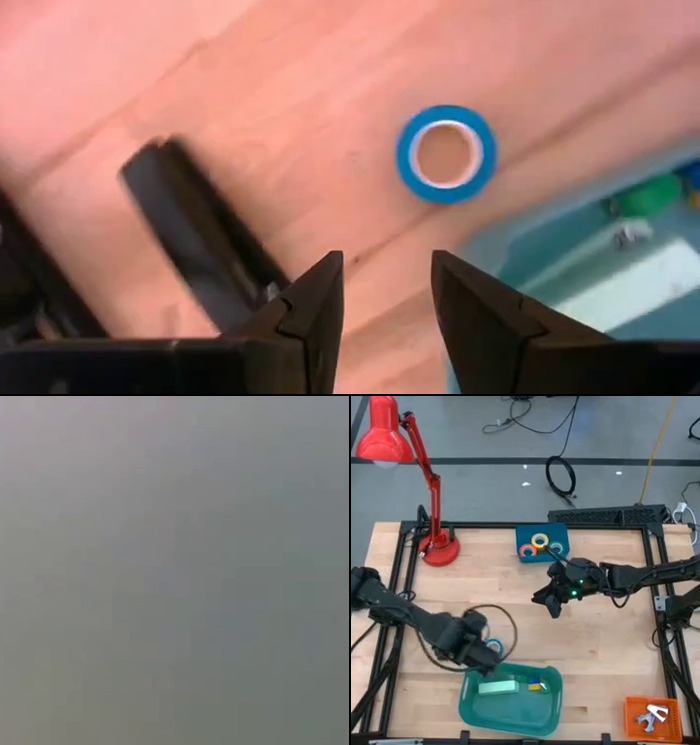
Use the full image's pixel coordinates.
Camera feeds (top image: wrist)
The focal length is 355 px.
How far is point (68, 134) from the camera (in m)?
0.29
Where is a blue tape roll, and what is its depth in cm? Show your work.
Position in the image: (445, 153)
Edge pixels: (396, 153), (495, 153)
Apparent size = 495 − 396 = 99 px
Physical size ≈ 6.2 cm
Distance from the camera = focal length × physical size / apparent size = 355 × 6.2 / 99 = 22.2 cm
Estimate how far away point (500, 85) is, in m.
0.23
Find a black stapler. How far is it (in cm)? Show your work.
Position in the image: (197, 237)
Edge pixels: (168, 254), (228, 206)
Apparent size = √((228 − 168)² + (254 − 206)²) = 77 px
Physical size ≈ 5.1 cm
Distance from the camera = focal length × physical size / apparent size = 355 × 5.1 / 77 = 23.5 cm
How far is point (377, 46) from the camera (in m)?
0.24
